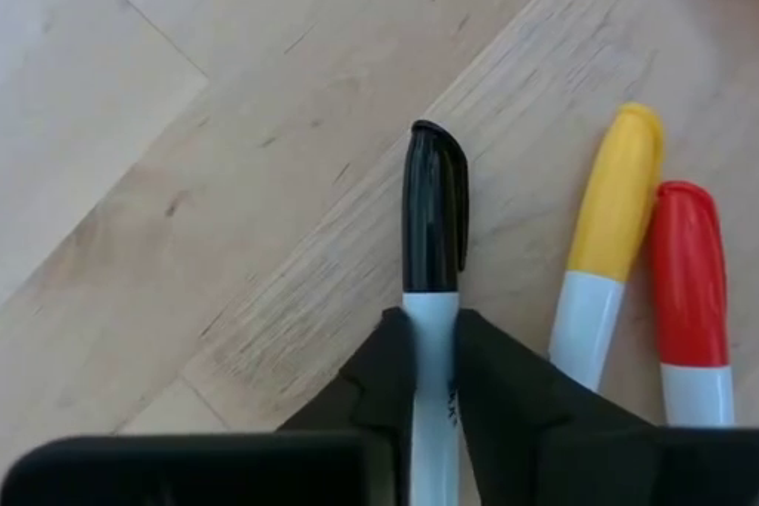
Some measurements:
> If the red-capped marker at column 685, row 225 slid into the black cap at column 435, row 163, which way would the black cap at column 435, row 163 get knocked from the camera's view, right or left?
left
> Which way do you tap the yellow-capped marker at column 626, row 170, left or right in this view, to open the gap between it and the black cap at column 435, row 163?
right
> Want the yellow-capped marker at column 626, row 170 farther from the image centre? Push it from which side, left or right?
left
> To set a sponge in the opposite half of the image from the red-capped marker at column 685, row 225, should the robot put it in the right or left half?
left
